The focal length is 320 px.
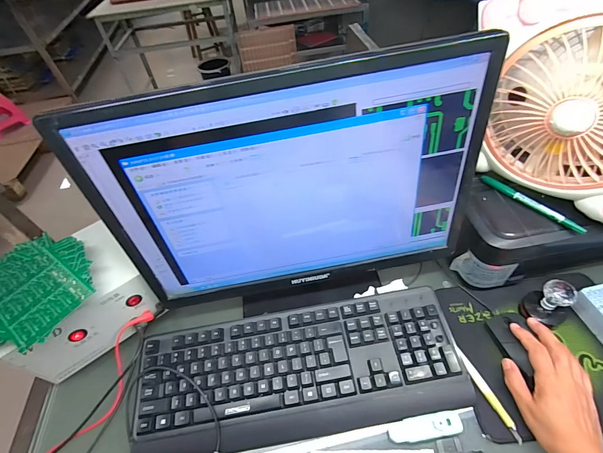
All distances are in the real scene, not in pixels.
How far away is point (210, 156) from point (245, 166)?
0.036 meters

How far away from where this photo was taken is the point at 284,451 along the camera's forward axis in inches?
15.31

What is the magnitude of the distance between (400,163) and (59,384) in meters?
0.567

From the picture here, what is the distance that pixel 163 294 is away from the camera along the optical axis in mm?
452

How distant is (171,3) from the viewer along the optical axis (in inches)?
88.31

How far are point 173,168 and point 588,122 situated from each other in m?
0.457

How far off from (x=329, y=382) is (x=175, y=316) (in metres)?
0.284

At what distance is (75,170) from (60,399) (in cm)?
36.3

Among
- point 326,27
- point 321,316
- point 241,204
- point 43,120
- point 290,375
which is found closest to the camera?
point 43,120

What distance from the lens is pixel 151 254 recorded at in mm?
396

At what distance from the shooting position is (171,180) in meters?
0.339

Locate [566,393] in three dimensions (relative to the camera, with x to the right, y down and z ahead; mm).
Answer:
(300, 189, 360)

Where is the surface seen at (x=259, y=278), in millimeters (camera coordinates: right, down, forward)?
(-60, 75, 455)

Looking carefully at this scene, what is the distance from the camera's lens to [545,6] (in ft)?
1.093

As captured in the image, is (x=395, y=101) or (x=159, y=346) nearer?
(x=395, y=101)

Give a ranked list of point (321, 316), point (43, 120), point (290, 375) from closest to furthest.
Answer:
point (43, 120) → point (290, 375) → point (321, 316)

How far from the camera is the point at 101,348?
0.474 metres

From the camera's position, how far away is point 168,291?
44.5 cm

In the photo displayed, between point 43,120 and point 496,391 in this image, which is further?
point 496,391

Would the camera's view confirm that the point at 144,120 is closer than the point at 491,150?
Yes

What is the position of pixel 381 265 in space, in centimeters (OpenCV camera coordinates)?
(12.6, 6.1, 49.9)

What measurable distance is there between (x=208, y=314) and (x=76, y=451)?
24.0 centimetres

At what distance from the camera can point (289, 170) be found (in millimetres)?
350
